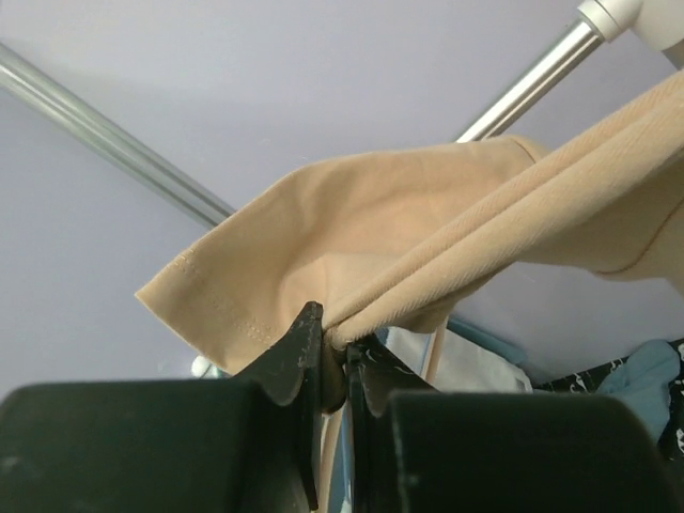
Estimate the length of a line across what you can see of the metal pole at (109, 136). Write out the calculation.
Real size ≈ 4.0 cm
Edges: (99, 152), (118, 126)
Size in pixels = √((118 − 99)² + (152 − 126)²) = 32 px
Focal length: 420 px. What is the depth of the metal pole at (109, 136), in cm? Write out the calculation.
Distance from the camera = focal length × real size / size in pixels = 420 × 4.0 / 32 = 52.5 cm
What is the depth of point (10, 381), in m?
0.366
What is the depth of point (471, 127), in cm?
25.3
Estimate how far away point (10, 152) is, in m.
0.454
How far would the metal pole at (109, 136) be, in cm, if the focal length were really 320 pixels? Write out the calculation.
Distance from the camera = focal length × real size / size in pixels = 320 × 4.0 / 32 = 40.0 cm
